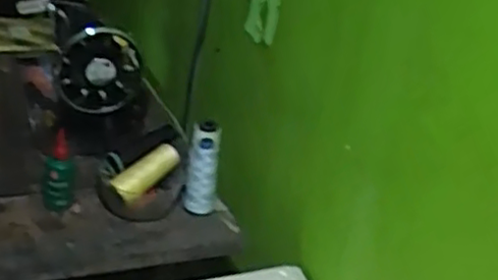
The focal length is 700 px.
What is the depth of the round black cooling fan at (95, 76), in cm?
106.0
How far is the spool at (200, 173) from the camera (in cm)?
103.6
